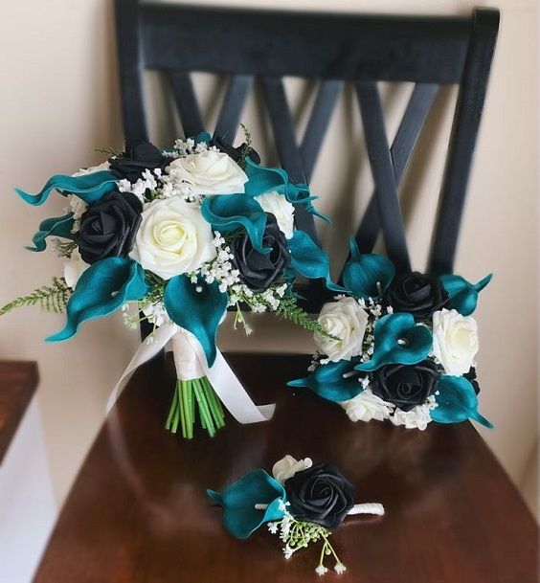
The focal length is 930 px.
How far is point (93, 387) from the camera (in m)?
1.194
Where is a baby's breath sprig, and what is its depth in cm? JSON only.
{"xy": [303, 539], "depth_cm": 82.6}
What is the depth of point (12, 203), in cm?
104.9
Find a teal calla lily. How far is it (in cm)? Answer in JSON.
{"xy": [102, 293], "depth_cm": 82.1}
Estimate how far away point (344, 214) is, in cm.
104.9
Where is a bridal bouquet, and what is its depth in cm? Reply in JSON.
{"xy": [397, 347], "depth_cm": 92.1}
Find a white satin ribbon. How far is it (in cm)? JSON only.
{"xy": [195, 369], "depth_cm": 92.9}
